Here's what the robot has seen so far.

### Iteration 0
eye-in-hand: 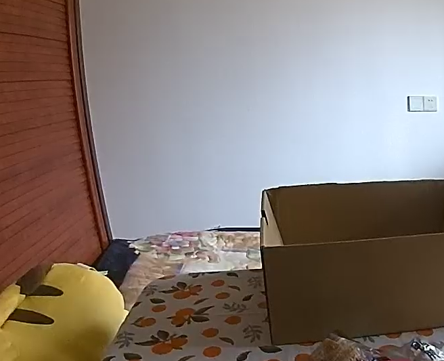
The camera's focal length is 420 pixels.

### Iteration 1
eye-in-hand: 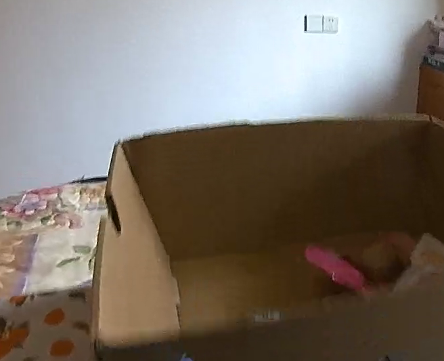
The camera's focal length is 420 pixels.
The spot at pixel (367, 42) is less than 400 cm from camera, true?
Yes.
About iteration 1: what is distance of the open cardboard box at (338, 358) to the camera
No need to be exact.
Roughly 16 cm.
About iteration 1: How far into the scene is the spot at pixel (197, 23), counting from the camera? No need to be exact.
Roughly 186 cm.
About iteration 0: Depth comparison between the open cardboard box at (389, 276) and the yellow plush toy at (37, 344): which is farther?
The yellow plush toy.
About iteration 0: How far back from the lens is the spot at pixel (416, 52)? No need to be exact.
Roughly 205 cm.
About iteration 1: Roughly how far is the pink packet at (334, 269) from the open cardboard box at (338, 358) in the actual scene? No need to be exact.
Roughly 15 cm.
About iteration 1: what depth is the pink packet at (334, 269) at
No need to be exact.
Roughly 31 cm.
